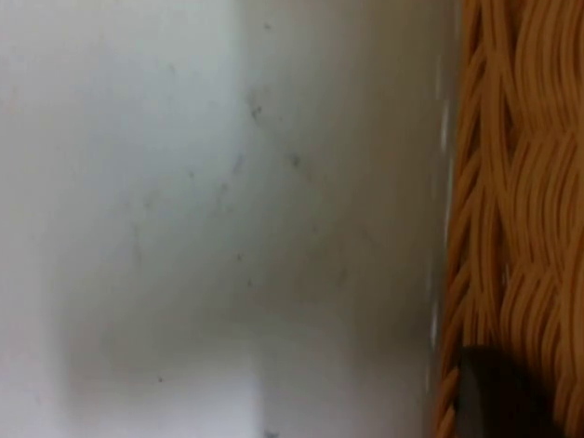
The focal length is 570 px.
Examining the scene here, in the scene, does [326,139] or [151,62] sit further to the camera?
[326,139]

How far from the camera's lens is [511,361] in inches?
4.39

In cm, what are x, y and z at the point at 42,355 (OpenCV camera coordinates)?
(-4.6, 2.5, 10.6)

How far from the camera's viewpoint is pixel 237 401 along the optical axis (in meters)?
0.126

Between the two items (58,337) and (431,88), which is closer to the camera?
(58,337)

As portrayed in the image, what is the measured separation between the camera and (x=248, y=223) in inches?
4.84

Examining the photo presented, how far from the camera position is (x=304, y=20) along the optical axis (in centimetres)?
12.4

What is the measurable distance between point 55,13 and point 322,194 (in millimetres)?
64

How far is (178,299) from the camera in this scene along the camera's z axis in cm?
11.7

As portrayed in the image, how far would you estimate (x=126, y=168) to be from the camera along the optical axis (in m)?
0.110

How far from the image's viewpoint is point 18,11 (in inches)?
3.87

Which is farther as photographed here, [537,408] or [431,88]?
[431,88]

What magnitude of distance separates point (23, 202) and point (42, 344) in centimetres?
2.6

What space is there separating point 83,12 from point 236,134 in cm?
3.6

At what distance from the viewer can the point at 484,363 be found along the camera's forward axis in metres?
0.114

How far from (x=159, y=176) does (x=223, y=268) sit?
0.024m

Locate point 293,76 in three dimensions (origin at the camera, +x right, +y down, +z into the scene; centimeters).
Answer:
(0.0, -3.1, 12.4)

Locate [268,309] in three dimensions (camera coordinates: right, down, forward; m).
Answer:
(-0.005, 0.020, 0.127)

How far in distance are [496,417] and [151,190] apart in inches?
3.11

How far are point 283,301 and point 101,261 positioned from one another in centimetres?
4.1

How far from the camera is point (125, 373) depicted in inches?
4.47
